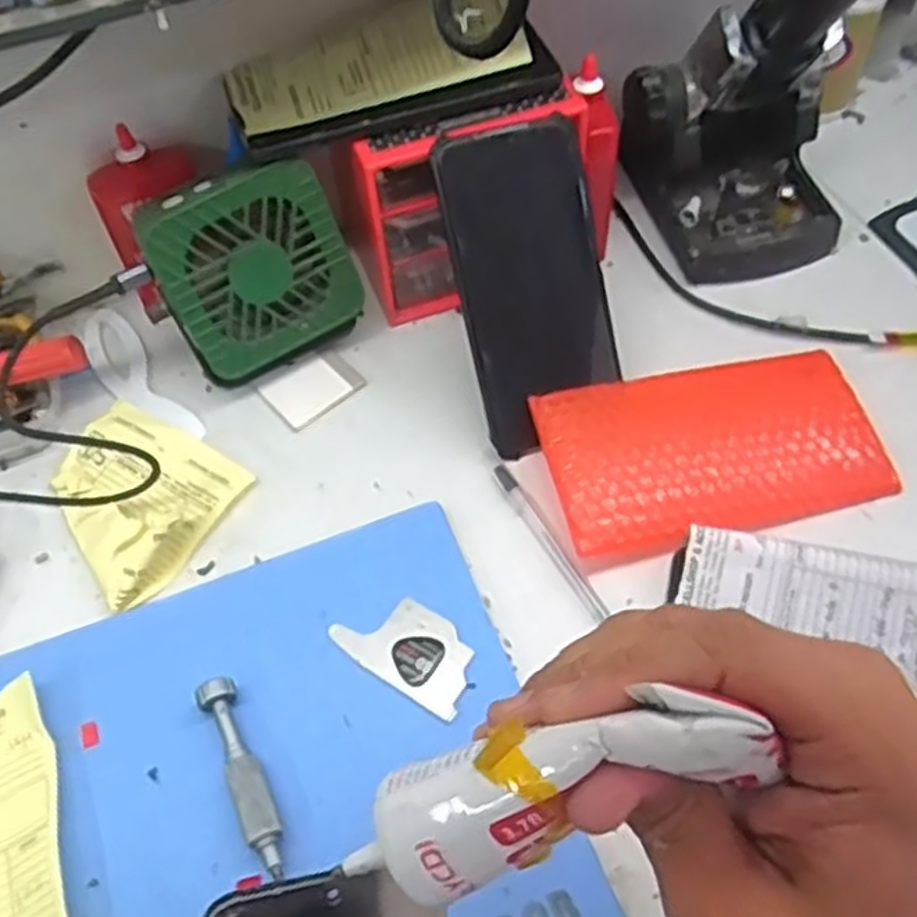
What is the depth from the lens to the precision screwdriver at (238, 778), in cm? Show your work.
Edges: (211, 679), (281, 879)
True size across the line of sight ≈ 9.1 cm
Apparent size = √((281 - 211)² + (879 - 679)²) = 212 px
Focal length ≈ 900 px
Depth = focal length · true size / apparent size = 900 · 9.1 / 212 = 38.6 cm
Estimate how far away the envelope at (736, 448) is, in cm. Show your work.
Edges: (553, 487), (862, 410)
True size across the line of sight ≈ 16.7 cm
Apparent size = √((862 - 553)² + (487 - 410)²) = 318 px
Depth = focal length · true size / apparent size = 900 · 16.7 / 318 = 47.3 cm
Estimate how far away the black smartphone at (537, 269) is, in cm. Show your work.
Edges: (473, 134), (537, 447)
True size across the line of sight ≈ 16.7 cm
Apparent size = √((537 - 473)² + (447 - 134)²) = 319 px
Depth = focal length · true size / apparent size = 900 · 16.7 / 319 = 47.1 cm
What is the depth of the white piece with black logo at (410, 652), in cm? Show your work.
Edges: (328, 627), (456, 713)
True size across the line of sight ≈ 7.3 cm
Apparent size = √((456 - 328)² + (713 - 627)²) = 154 px
Depth = focal length · true size / apparent size = 900 · 7.3 / 154 = 42.7 cm
